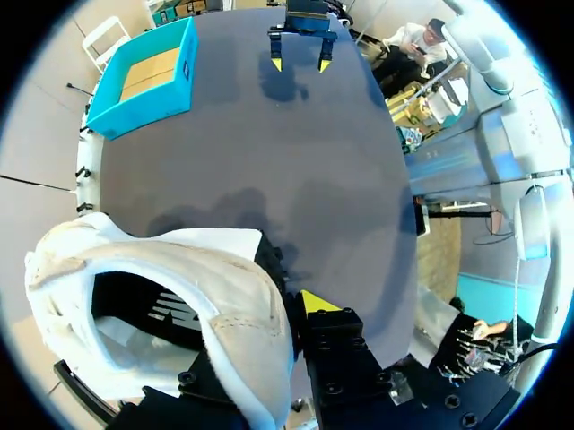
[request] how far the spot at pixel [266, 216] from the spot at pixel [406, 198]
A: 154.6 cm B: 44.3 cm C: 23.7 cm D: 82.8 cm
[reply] B
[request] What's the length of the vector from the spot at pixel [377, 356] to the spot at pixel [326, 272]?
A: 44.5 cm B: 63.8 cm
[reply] A
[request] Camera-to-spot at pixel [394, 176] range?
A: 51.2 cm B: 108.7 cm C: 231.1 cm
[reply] A
